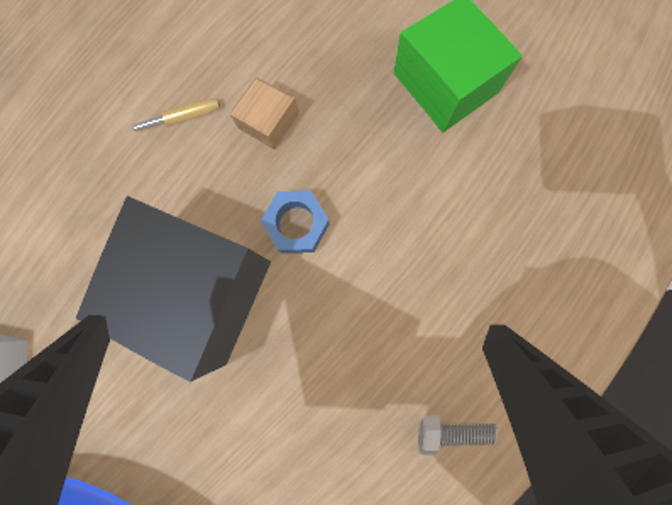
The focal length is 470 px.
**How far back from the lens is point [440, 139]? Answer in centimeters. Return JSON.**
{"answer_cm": 21.9}

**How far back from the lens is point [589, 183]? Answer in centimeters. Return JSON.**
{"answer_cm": 21.5}

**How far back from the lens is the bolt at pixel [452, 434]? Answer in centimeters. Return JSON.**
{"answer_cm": 19.4}

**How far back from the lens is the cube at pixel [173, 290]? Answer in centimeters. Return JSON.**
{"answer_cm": 16.2}

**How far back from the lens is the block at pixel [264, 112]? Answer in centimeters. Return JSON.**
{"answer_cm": 20.0}

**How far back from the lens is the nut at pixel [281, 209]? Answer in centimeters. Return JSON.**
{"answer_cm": 20.7}

